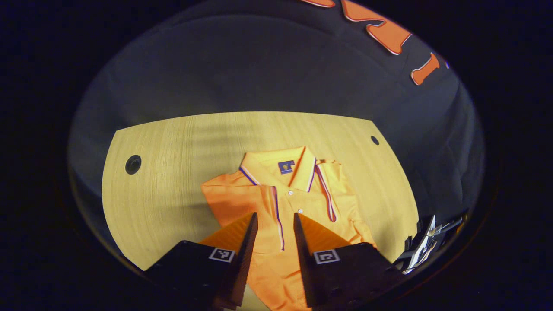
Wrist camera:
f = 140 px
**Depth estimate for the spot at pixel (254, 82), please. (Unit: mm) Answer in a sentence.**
The spot at pixel (254, 82) has a depth from the camera of 280 mm.

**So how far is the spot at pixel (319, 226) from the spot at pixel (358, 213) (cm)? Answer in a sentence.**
Measured in 3D, the distance from the spot at pixel (319, 226) to the spot at pixel (358, 213) is 25.3 cm.

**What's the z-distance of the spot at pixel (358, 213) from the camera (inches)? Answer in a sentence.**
The spot at pixel (358, 213) has a depth from the camera of 11.0 in.

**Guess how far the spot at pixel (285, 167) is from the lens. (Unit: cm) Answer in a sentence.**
The range from the camera to the spot at pixel (285, 167) is 31.4 cm.

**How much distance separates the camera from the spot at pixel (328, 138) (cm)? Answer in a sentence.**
The estimated depth of the spot at pixel (328, 138) from the camera is 41.6 cm.

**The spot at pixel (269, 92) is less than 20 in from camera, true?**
Yes.

